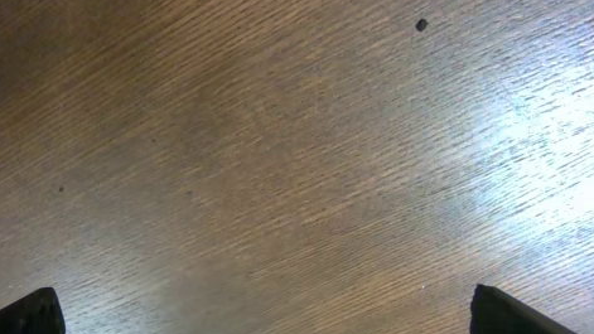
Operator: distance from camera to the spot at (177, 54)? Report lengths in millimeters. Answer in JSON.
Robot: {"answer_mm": 169}
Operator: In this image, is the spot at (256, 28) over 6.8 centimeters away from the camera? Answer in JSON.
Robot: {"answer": true}
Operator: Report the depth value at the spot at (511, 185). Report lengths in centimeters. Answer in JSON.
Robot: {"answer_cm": 19.4}
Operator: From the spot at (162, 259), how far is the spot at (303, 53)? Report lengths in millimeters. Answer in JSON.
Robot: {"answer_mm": 122}
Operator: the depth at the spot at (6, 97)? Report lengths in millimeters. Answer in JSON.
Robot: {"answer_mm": 173}
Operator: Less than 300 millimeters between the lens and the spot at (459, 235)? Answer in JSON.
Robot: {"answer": true}
